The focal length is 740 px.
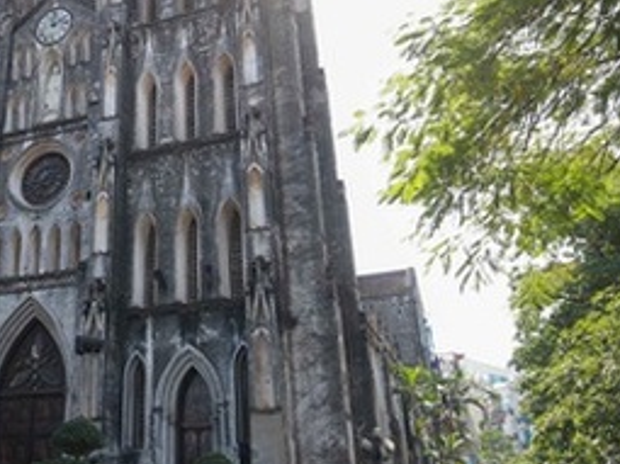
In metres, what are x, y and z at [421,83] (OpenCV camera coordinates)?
(0.80, -1.17, 6.07)

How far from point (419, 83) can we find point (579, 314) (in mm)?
19403

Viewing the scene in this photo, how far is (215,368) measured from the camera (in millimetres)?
16778

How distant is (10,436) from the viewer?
17.6 meters

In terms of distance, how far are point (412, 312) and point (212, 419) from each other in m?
31.3

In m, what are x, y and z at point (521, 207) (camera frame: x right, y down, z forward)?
(1.77, -0.26, 7.37)

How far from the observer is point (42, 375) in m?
18.0

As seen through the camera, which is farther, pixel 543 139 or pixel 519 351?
pixel 519 351

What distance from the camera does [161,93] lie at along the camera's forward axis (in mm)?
19758

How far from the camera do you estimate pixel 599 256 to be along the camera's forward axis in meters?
24.1

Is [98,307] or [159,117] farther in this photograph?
[159,117]

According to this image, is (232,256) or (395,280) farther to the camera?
(395,280)

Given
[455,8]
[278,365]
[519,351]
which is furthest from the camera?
[519,351]

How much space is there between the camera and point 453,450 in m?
37.8

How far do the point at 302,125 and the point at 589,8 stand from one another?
42.4 feet

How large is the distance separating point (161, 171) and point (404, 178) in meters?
13.2

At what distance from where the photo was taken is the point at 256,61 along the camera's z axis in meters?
18.9

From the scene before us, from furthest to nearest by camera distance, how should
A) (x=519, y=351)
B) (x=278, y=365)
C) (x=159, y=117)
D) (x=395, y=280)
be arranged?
(x=395, y=280)
(x=519, y=351)
(x=159, y=117)
(x=278, y=365)

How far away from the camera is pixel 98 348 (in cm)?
1627

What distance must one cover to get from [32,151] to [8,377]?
6.39m

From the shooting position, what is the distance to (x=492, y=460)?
69.5 m

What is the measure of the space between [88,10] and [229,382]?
495 inches

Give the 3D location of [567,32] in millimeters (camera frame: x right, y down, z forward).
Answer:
(1762, -1464, 5885)
